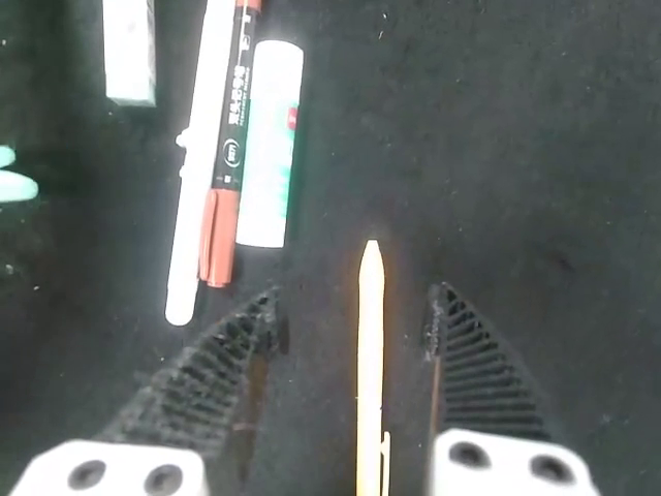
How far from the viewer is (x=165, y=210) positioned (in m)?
0.20

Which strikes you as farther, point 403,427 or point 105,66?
point 403,427

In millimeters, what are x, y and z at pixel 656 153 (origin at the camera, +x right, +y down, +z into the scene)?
(156, -41, 221)

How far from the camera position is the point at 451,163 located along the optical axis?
212 mm

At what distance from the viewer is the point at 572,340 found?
0.22 meters

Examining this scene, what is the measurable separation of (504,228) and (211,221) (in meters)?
0.13

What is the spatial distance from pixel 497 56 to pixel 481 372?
0.543 feet

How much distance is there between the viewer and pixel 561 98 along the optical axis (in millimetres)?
216

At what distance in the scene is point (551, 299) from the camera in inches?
8.62

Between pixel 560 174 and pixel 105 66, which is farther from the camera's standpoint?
pixel 560 174

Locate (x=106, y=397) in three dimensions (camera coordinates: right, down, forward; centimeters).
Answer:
(-9.2, 6.6, 20.0)

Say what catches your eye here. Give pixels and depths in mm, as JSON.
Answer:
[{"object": "slim yellow pen", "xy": [371, 342], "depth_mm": 205}]

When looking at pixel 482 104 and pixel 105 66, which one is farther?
pixel 482 104

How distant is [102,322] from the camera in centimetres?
19.9

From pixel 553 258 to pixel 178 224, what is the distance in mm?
168

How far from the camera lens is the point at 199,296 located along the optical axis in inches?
7.95

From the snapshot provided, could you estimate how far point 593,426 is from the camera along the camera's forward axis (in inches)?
8.82

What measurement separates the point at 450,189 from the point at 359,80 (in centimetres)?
6.3
